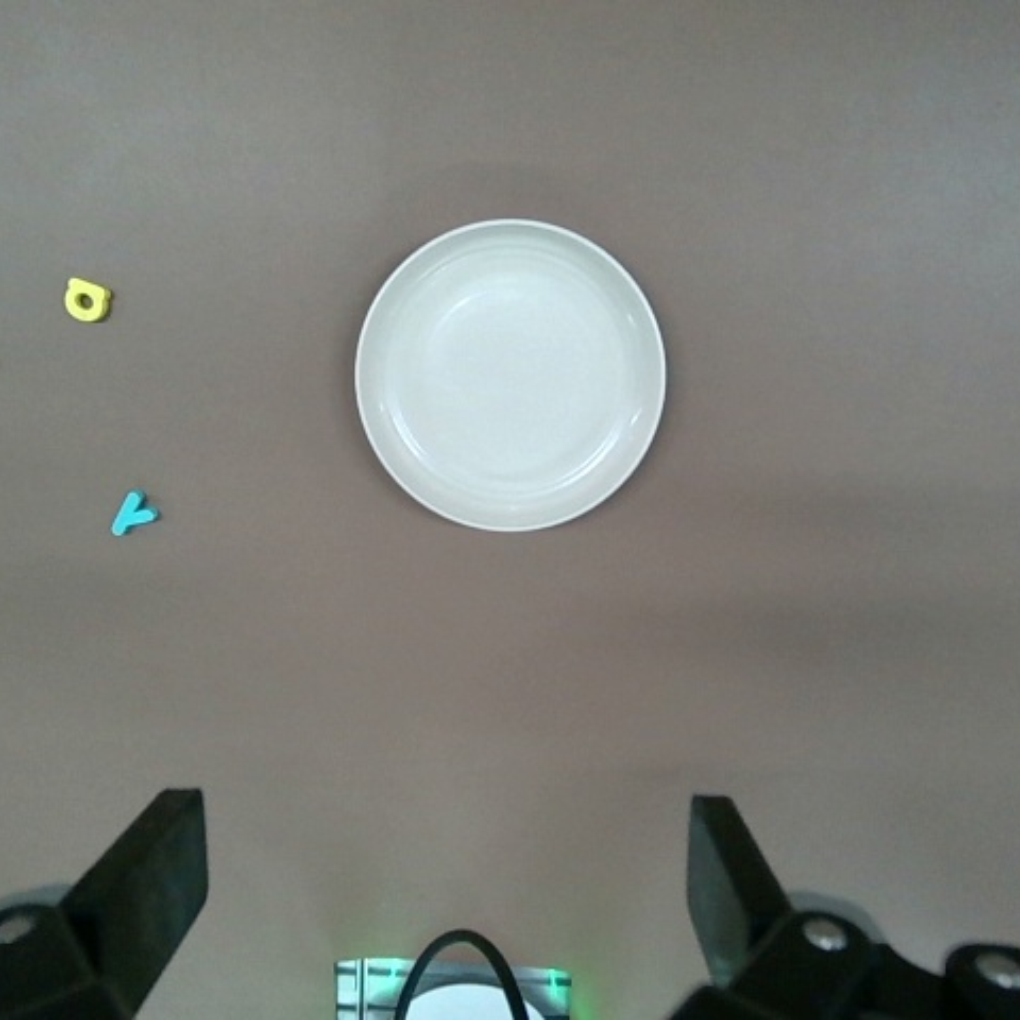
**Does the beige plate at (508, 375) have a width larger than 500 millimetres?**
nope

